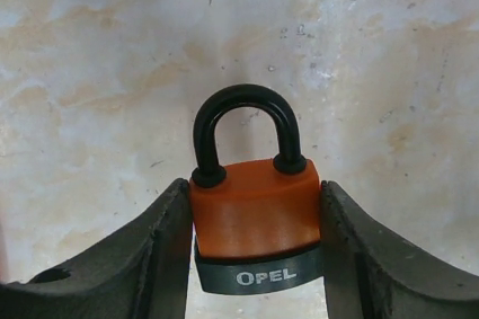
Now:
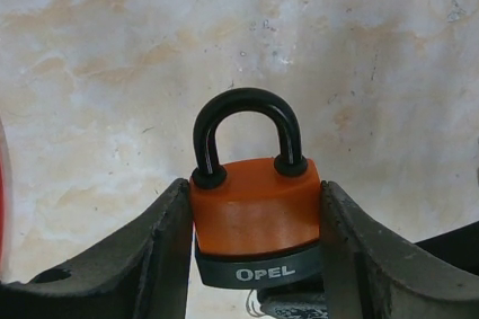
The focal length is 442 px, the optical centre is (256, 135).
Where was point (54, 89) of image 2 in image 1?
[38, 123]
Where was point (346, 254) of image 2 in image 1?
on the gripper
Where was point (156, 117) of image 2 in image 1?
[165, 149]
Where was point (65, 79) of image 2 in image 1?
[50, 111]
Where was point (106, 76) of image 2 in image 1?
[100, 104]
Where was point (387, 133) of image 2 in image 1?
[454, 153]
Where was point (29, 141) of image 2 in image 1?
[16, 183]
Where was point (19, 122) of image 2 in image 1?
[1, 162]
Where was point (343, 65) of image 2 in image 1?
[401, 76]
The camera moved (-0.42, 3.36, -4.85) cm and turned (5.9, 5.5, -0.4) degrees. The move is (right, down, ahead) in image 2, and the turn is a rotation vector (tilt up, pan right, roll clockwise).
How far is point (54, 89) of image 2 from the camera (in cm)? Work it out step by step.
Same point in image 1: (38, 123)
Lens distortion: small
With the camera's turn undone = (38, 123) rotated by (-5.9, -5.5, 0.4) degrees = (-18, 167)
Disparity in y = 167 - 89 = 78 px
Pixels from centre = 167 - 135 = 32 px
Depth = (focal length * move down - pixels from centre * move ahead) / disparity = (442 * 3.36 - 32 * (-4.85)) / 78 = (1485.12 - (-155.2)) / 78 = 1640.32 / 78 = 21.0 cm
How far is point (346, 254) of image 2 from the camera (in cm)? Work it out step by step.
Same point in image 1: it moves with the camera, so can't triangulate
Depth by eye ~ 9.9 cm
